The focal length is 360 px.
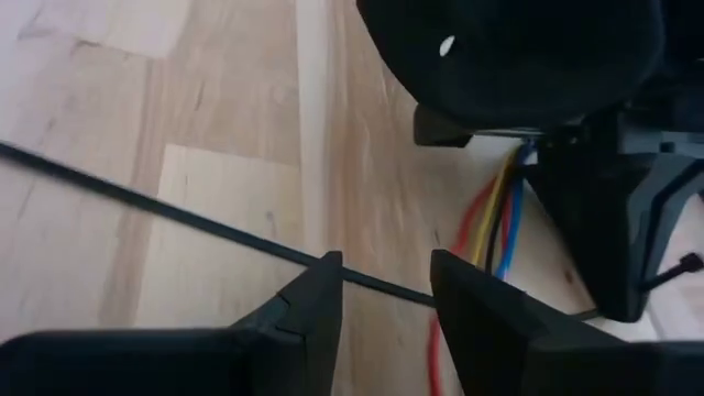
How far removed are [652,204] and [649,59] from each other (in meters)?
0.09

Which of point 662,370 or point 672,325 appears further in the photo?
point 672,325

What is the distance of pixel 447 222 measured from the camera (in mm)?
152

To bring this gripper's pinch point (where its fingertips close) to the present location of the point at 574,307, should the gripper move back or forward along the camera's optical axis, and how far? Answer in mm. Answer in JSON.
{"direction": "forward", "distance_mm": 46}

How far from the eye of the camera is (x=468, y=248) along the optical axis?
14.9 cm

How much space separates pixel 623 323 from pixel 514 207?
0.227 feet

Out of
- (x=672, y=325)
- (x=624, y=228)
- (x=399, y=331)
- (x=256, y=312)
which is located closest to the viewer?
(x=256, y=312)

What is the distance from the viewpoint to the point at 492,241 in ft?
0.51

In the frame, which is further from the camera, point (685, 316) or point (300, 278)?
point (685, 316)

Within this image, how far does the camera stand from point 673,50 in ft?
0.40

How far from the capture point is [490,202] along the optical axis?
0.17 metres

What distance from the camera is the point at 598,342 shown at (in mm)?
55

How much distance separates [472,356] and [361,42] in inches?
6.35

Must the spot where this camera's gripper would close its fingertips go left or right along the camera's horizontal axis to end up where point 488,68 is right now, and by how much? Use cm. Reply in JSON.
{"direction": "right", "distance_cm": 2.5}

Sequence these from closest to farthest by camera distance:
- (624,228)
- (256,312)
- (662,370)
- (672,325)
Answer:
(662,370) < (256,312) < (624,228) < (672,325)

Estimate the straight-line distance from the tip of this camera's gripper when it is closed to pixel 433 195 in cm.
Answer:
5.7

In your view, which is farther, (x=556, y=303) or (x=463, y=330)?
(x=556, y=303)

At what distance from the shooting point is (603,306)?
0.16 m

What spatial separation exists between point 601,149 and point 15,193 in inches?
7.71

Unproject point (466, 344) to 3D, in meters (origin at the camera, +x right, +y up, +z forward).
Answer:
(0.025, -0.033, 0.080)

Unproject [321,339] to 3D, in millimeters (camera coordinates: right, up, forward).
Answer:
(-7, -28, 71)

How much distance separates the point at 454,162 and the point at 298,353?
13.6 cm

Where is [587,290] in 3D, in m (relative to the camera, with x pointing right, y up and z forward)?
(0.106, -0.042, 0.162)

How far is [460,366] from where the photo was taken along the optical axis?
85 mm

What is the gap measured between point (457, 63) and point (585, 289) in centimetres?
12.9

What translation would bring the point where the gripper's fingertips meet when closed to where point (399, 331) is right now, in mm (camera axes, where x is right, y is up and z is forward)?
(4, -26, 12)

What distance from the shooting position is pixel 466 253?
0.15m
